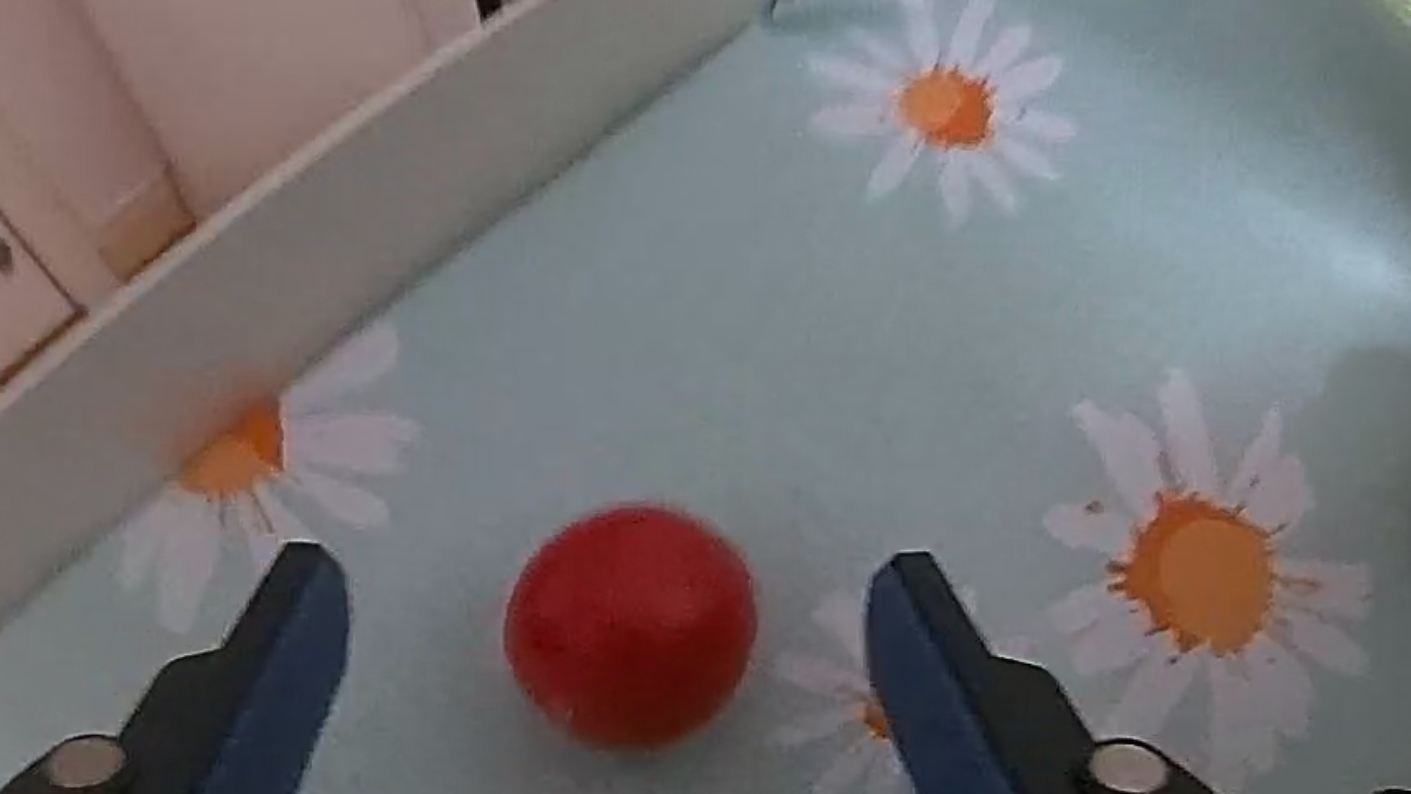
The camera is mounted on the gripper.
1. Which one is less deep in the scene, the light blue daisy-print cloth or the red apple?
the red apple
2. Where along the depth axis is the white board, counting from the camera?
16 centimetres
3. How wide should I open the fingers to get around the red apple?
3 centimetres
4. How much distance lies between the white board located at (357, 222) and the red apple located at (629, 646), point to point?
8 centimetres
